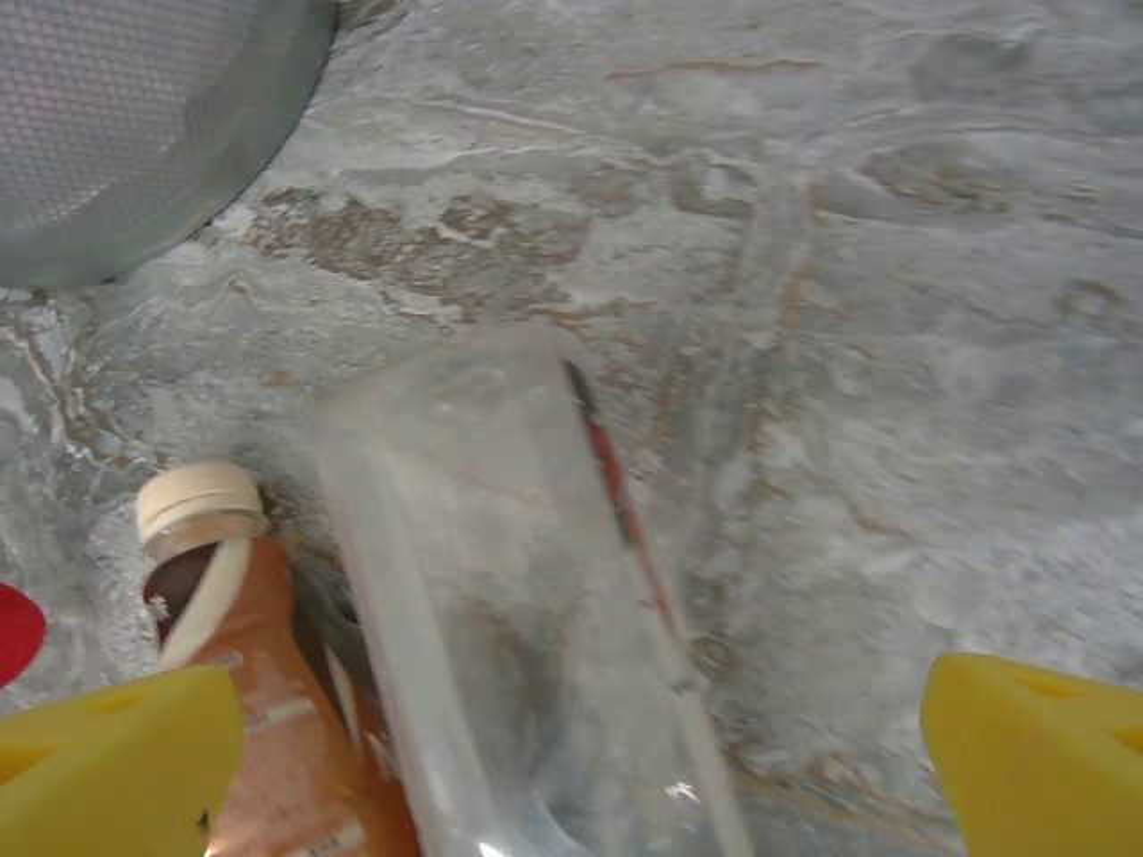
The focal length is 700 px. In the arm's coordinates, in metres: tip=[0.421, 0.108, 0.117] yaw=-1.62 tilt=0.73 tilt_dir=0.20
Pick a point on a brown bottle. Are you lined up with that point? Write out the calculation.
Brown bottle: pixel (259, 679)
Spot straight below the gripper: (661, 651)
Gap right in the image ≈ -0.090 m
Gap up in the image ≈ -0.003 m
Image right, in the arm's axes = (cos(yaw), sin(yaw)) = (cos(-1.62), sin(-1.62)) = (-0.049, -0.999)
Image up, in the arm's axes = (-sin(yaw), cos(yaw)) = (0.999, -0.049)
Move = gap right * image right + gap up * image up = -0.090 * (-0.049, -0.999) + (-0.003) * (0.999, -0.049) = (0.001, 0.090) m
New position = tip + move = (0.421, 0.108) + (0.001, 0.090) = (0.422, 0.198) m
Length of the move = sqrt(0.001^2 + 0.090^2) = 0.090 m
Lined up (within 0.02 m)? 0.090 >= 0.02, so no
